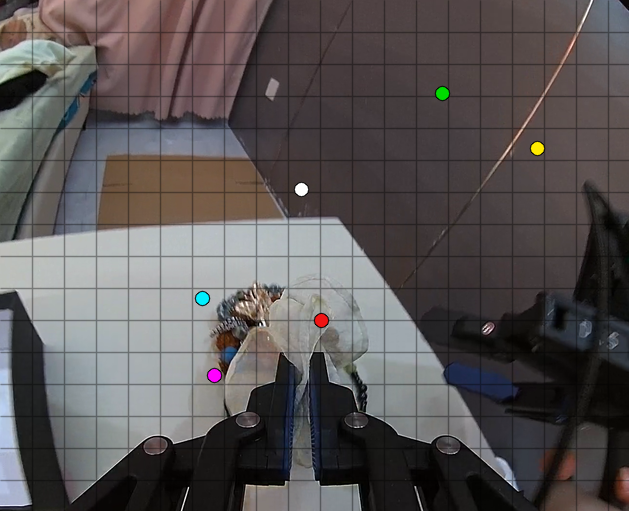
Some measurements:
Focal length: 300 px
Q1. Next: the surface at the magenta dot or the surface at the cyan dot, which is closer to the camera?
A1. surface at the magenta dot

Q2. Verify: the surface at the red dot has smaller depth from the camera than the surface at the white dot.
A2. yep

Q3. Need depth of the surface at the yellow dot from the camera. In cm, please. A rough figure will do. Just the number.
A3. 43

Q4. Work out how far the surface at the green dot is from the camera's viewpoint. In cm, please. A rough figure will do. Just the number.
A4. 58

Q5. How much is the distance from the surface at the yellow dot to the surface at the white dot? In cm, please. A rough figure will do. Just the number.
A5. 79

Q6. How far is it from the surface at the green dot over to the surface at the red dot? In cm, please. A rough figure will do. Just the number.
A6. 68

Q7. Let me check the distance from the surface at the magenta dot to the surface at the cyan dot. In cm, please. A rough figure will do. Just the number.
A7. 7

